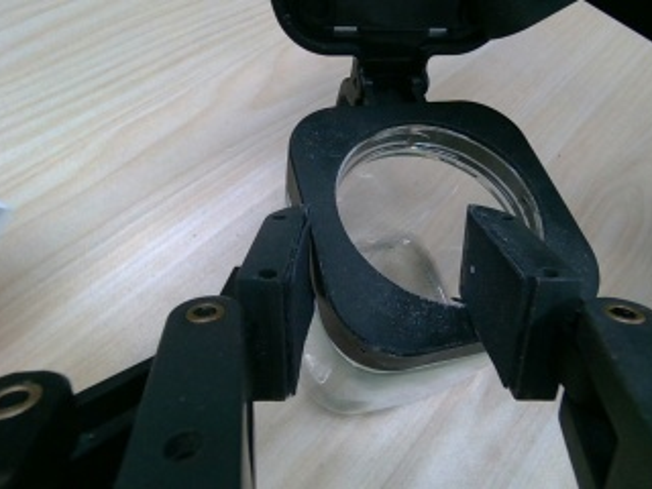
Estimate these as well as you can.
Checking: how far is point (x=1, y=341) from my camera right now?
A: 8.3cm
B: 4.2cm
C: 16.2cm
C
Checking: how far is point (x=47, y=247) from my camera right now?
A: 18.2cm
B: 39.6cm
A
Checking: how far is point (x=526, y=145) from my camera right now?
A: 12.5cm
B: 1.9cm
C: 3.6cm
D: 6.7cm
A
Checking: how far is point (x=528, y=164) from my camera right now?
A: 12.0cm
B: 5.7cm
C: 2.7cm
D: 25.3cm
A
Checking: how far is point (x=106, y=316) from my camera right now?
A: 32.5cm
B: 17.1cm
B
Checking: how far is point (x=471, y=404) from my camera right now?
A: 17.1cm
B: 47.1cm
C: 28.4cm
A
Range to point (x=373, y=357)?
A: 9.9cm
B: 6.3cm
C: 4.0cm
A
